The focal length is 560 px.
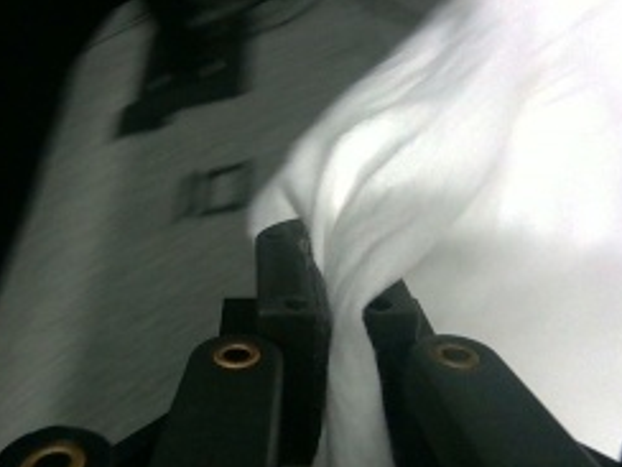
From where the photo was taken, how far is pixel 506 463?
0.184 feet

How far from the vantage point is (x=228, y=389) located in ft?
0.218

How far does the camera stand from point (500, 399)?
0.067m

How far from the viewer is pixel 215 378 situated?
2.69 inches
